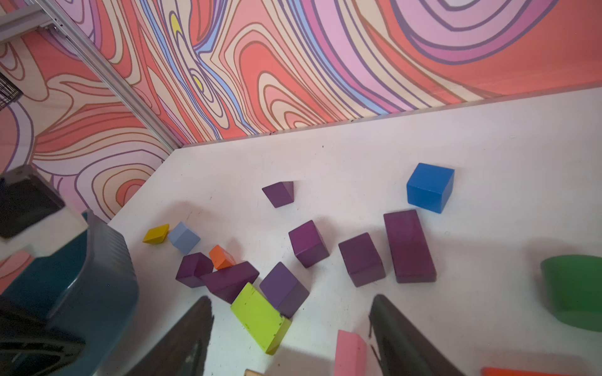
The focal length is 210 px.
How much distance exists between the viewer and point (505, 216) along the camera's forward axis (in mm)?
181

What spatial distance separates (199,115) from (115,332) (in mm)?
493

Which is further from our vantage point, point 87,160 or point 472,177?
point 87,160

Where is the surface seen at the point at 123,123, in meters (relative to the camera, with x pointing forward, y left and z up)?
(0.611, 0.485, 0.175)

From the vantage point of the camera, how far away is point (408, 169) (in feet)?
0.833

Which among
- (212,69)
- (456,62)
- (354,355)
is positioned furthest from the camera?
(212,69)

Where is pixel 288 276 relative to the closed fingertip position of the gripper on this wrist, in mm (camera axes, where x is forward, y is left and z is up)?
(105, 2, -28)

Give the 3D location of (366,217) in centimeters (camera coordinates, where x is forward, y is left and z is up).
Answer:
(23.8, -8.5, -3.2)

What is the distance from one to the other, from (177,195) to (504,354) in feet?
1.726

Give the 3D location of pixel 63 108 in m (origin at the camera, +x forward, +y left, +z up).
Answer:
(0.512, 0.553, 0.180)

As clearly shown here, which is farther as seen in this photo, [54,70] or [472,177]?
[54,70]

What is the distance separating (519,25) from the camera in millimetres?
235

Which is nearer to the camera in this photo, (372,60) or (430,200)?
(430,200)

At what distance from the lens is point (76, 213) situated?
0.485 ft

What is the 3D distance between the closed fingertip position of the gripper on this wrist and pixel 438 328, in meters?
0.133

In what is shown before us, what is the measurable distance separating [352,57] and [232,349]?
39.0 cm

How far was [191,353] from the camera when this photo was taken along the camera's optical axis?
7.7 cm

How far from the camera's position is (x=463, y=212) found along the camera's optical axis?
198 mm

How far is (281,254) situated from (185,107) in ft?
1.652

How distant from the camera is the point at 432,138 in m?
0.268

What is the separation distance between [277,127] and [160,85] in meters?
0.335

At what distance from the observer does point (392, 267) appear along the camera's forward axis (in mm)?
194

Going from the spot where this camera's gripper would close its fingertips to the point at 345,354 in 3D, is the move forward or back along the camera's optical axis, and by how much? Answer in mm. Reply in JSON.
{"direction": "forward", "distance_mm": 51}

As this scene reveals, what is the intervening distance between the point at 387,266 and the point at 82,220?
24.8 cm

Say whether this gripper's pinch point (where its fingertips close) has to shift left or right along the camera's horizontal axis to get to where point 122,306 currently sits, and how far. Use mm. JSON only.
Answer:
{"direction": "left", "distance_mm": 171}

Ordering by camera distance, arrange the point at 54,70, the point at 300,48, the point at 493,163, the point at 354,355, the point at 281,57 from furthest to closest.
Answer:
the point at 54,70 → the point at 281,57 → the point at 300,48 → the point at 493,163 → the point at 354,355

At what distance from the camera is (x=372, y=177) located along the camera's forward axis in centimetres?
27.1
